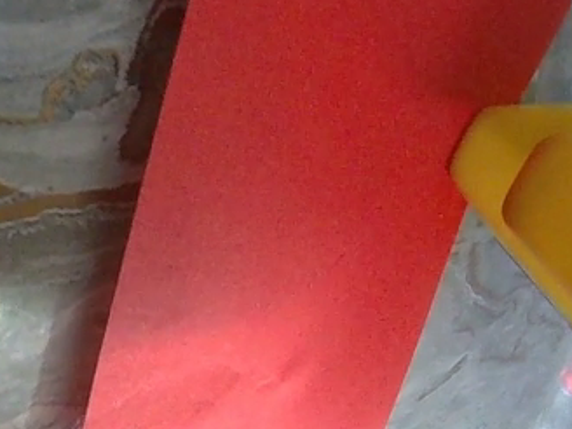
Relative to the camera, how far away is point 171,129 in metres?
0.082

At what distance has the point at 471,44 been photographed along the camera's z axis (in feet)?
0.403

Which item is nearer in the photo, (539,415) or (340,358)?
(340,358)

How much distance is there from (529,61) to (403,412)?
98 millimetres

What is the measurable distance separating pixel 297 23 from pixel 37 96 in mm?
36

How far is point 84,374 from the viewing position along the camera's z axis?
0.296 ft

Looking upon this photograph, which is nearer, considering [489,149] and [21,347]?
[21,347]

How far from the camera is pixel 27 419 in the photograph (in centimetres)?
8.6

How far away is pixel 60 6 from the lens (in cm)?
6.6

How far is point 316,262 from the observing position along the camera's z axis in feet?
0.384

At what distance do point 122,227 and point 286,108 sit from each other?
28 mm

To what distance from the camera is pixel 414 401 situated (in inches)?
7.61

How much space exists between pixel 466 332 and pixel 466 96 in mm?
90

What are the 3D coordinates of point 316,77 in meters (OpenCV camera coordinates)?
(0.004, -0.019, 0.097)

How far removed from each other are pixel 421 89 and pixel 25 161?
69 mm

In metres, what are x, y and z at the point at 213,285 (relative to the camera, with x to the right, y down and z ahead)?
(-0.011, 0.010, 0.100)

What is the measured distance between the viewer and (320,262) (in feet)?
0.387

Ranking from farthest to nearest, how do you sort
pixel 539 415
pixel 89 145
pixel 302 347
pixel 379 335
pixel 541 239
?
pixel 539 415, pixel 379 335, pixel 302 347, pixel 541 239, pixel 89 145

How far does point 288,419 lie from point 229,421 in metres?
0.020

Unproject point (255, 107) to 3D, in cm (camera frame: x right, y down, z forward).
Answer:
(-0.4, -1.4, 9.1)

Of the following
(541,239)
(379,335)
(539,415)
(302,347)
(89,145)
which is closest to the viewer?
(89,145)

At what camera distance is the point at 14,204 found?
7.1 centimetres

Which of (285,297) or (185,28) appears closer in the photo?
(185,28)
